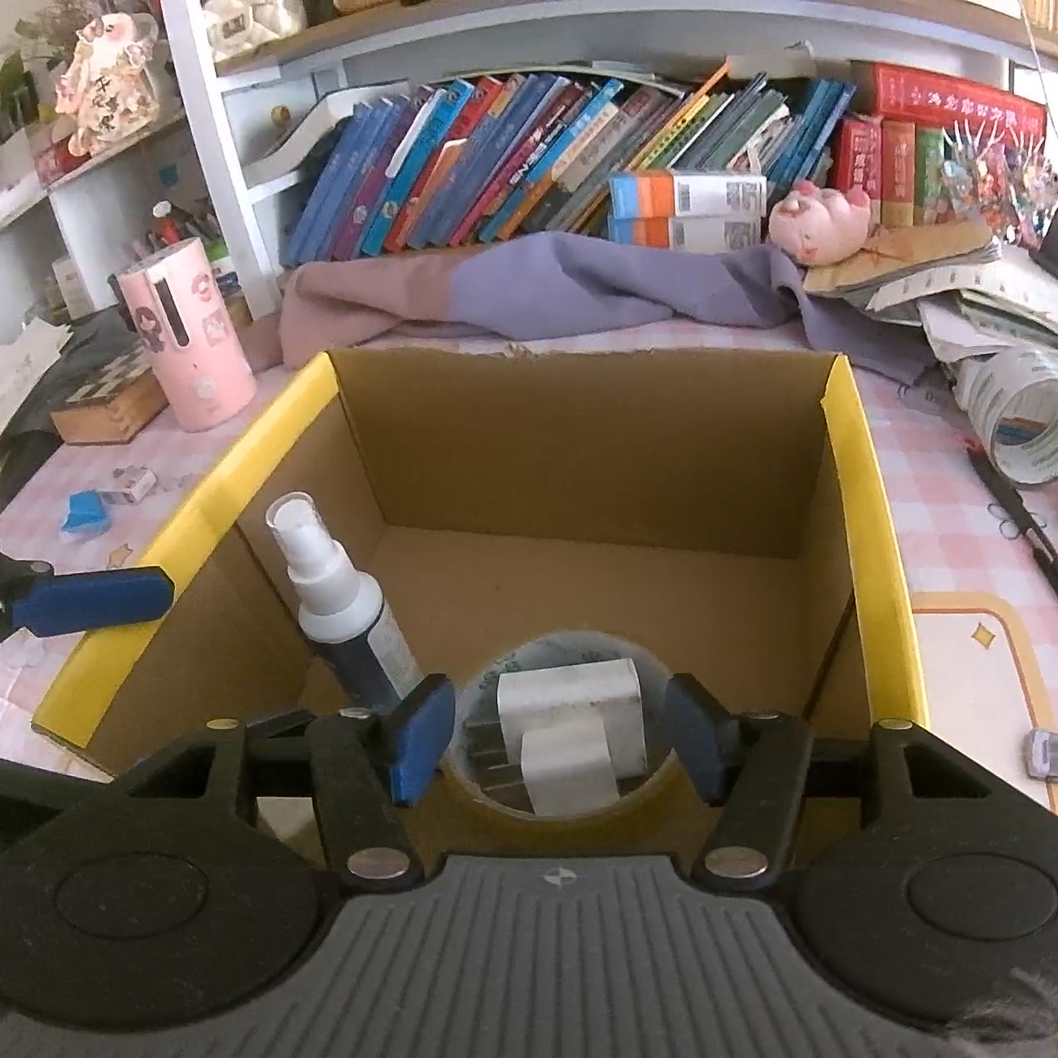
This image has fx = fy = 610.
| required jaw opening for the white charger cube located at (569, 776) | 0.029 metres |
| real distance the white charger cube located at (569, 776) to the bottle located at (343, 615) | 0.095 metres |
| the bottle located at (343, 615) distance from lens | 0.205 metres |
